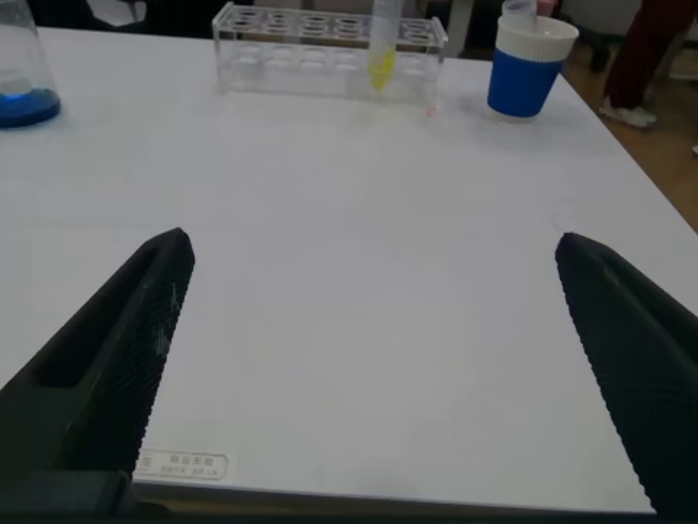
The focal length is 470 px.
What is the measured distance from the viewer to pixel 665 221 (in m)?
0.394

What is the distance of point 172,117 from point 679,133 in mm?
2509

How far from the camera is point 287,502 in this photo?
0.212m

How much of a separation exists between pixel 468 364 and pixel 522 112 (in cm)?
34.1

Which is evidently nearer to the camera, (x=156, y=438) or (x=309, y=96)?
(x=156, y=438)

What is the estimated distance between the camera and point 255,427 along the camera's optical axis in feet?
0.759

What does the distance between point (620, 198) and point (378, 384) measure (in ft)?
0.974

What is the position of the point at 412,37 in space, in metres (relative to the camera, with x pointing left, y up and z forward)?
(-0.068, 0.240, 0.508)

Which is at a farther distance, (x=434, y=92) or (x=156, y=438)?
(x=434, y=92)

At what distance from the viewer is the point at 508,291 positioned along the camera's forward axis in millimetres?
319

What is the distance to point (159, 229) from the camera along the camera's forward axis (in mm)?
338

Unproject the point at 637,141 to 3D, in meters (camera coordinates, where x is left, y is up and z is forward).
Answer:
(-1.289, 0.535, 2.123)

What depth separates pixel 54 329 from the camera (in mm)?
264

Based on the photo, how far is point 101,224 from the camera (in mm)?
337

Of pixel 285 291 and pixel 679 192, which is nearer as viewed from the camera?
pixel 285 291

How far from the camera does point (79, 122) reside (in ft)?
1.450

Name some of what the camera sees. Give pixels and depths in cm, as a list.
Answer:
- yellow-liquid tube [384, 42]: 48.6 cm
- blue-banded paper cup [528, 66]: 46.6 cm

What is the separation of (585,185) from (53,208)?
0.441 meters
